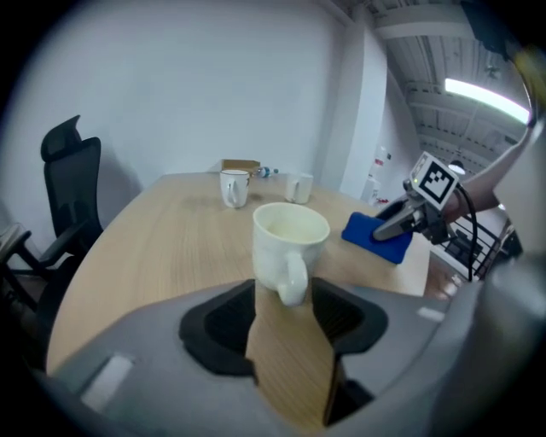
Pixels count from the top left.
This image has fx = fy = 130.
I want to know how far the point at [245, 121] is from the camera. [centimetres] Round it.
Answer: about 69 cm
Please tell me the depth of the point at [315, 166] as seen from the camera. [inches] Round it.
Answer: about 44 in
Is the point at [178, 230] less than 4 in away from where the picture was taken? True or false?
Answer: false
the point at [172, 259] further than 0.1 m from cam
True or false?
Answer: true
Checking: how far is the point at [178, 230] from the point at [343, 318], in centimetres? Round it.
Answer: about 30 cm
